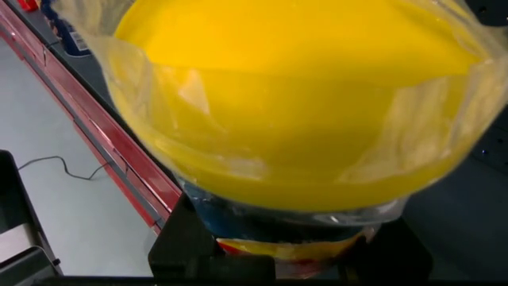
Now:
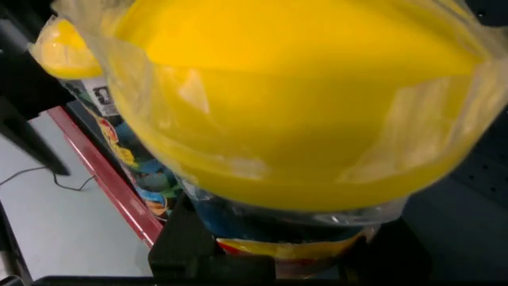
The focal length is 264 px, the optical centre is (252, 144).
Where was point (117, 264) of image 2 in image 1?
[126, 251]
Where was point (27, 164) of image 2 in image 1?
[38, 153]
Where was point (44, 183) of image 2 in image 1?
[56, 172]
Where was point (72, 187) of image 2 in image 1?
[82, 177]
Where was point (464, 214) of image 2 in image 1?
[478, 188]
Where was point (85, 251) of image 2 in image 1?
[95, 238]
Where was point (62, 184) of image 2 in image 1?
[72, 173]
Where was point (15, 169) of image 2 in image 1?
[27, 158]
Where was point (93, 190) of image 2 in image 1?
[102, 179]
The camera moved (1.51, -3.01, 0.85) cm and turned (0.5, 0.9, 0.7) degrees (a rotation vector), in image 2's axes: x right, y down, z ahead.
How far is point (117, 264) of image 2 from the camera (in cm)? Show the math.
Same point in image 1: (126, 251)
Lens distortion: small
With the camera's turn undone = (126, 251) rotated by (-0.5, -0.9, -0.7) degrees = (122, 256)
Disparity in y = 256 - 264 = -8 px, too small to triangulate
Depth by eye ~ 110.2 cm
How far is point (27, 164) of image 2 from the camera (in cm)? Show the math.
Same point in image 1: (38, 153)
Lens distortion: small
With the camera's turn undone = (38, 153) rotated by (-0.5, -0.9, -0.7) degrees = (31, 158)
Disparity in y = 158 - 164 = -6 px, too small to triangulate
Depth by eye ~ 141.1 cm
